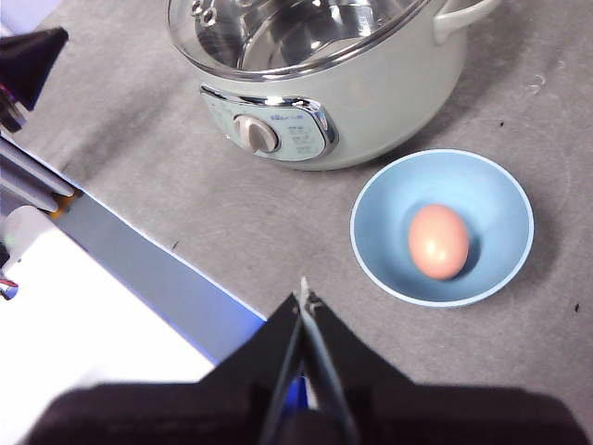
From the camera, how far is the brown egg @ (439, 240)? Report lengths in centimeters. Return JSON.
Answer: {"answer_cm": 30.3}
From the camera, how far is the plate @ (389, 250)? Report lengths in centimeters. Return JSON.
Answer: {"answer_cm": 33.4}
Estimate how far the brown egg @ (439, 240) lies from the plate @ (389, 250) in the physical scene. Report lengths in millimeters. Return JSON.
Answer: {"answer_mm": 44}
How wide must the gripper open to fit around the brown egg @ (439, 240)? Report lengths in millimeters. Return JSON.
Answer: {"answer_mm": 43}
